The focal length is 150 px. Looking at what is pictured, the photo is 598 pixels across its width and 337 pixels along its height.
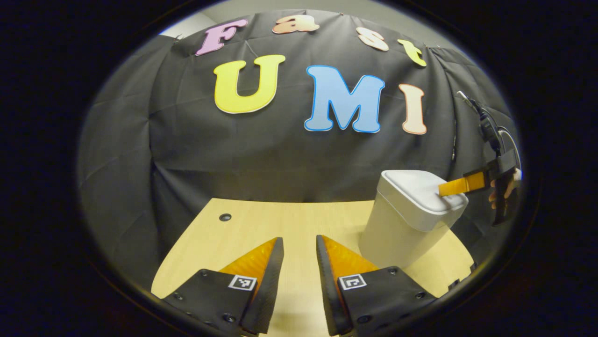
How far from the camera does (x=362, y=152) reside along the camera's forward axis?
629 millimetres

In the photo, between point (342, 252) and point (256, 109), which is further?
point (256, 109)

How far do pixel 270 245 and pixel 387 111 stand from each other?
0.725m

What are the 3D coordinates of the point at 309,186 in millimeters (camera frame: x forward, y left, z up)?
(684, -48, -88)

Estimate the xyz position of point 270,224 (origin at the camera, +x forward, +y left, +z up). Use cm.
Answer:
(56.3, 11.5, -25.1)

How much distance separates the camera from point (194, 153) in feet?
1.915

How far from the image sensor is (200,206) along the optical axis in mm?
702

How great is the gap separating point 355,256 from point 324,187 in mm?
600

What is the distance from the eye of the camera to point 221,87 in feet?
1.592

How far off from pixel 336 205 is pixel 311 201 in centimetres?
12.8

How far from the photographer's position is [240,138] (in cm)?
57.8

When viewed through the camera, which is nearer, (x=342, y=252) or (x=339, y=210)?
(x=342, y=252)

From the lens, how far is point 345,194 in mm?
711

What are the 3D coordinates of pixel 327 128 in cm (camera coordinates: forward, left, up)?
(58.3, -11.7, 19.3)

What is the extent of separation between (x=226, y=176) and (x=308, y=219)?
0.429 m

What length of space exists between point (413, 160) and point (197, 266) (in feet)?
3.598

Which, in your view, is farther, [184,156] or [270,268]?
[184,156]

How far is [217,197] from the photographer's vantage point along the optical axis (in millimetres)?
683

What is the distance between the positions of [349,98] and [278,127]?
331 millimetres

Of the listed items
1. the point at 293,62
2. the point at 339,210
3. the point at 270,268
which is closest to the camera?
the point at 270,268

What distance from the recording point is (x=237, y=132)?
1.863 ft

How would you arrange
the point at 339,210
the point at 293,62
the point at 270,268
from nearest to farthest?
the point at 270,268 < the point at 293,62 < the point at 339,210

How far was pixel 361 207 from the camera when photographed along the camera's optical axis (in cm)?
68.8
